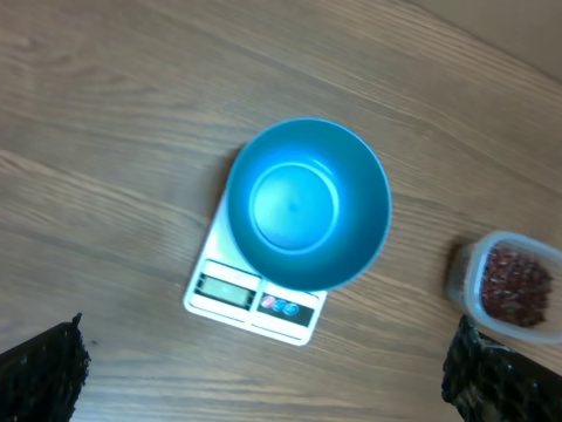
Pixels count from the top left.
[request] From the camera's viewpoint, is pixel (279, 53) closer in than pixel (0, 194)?
[reply] Nope
[request] Estimate the camera's range to pixel (116, 202).
[reply] 16.3 in
[request] What's the z-distance of pixel (213, 322) from the camera?
[reply] 17.2 in
[request] Is pixel (502, 291) nearer than 9 in to the camera or not?
[reply] Nope
[request] quick q: pixel (264, 122) under 30 in from the cam?
[reply] Yep
[request] How far away from the viewer does pixel (412, 111) sit?
[reply] 20.6 in
